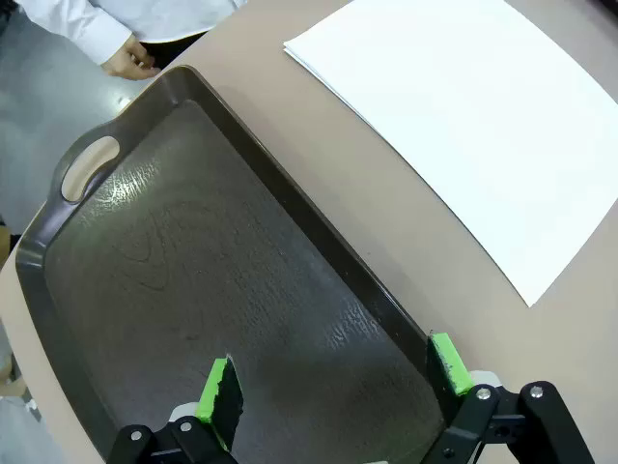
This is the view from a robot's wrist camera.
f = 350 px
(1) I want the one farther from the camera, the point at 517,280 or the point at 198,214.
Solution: point at 198,214
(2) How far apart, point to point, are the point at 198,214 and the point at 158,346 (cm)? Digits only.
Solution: 11.4
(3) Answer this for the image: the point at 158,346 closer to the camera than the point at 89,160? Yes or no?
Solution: Yes.
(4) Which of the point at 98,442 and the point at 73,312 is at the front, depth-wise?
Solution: point at 98,442
